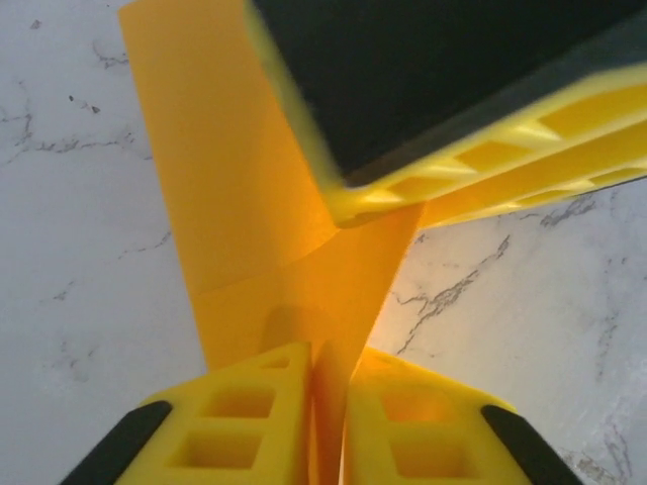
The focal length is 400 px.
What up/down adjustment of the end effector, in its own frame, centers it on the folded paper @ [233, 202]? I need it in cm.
up by 2.6 centimeters
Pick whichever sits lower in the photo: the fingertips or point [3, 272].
the fingertips
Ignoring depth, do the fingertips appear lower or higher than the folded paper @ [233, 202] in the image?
lower
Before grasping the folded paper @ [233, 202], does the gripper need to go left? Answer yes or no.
yes
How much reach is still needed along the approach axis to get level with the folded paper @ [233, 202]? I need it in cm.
3.6 centimeters
